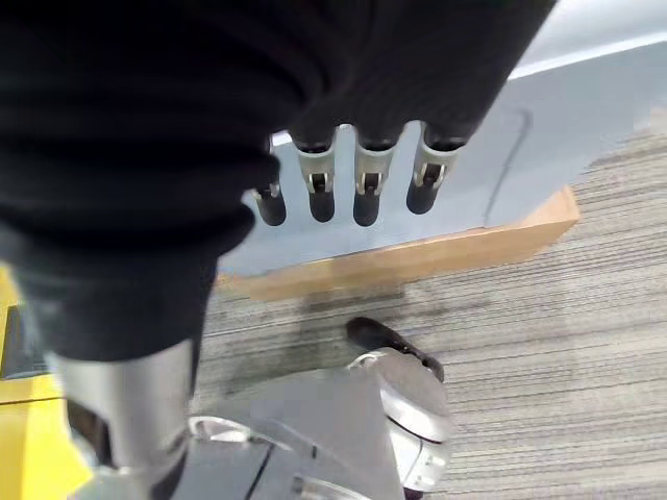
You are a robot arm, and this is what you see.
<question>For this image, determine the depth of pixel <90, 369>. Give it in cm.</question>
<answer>6.1</answer>
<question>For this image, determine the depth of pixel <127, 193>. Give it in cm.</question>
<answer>5.1</answer>
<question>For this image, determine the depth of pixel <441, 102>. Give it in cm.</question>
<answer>8.8</answer>
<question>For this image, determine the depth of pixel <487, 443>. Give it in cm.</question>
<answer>55.5</answer>
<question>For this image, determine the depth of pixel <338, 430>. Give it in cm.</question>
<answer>18.4</answer>
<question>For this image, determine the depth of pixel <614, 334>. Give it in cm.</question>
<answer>55.6</answer>
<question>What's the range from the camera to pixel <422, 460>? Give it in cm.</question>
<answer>26.2</answer>
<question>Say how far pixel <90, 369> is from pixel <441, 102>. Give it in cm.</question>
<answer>10.1</answer>
